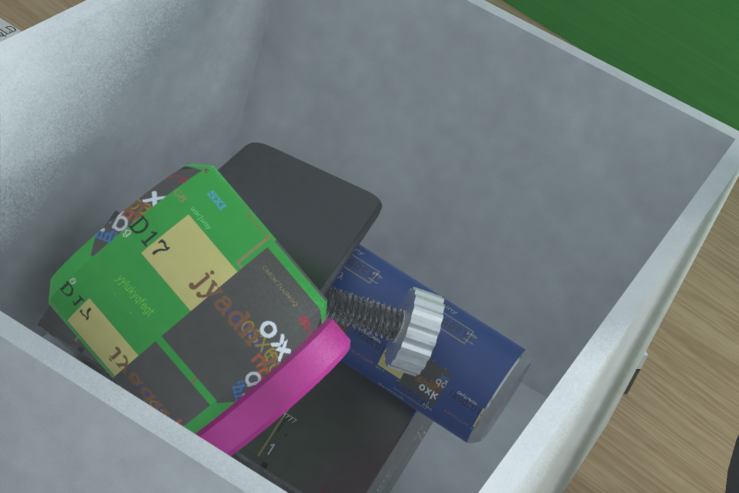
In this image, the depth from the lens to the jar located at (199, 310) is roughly 0.526 m.
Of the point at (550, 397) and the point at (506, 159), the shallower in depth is the point at (550, 397).
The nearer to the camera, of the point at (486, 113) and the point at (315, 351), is the point at (315, 351).
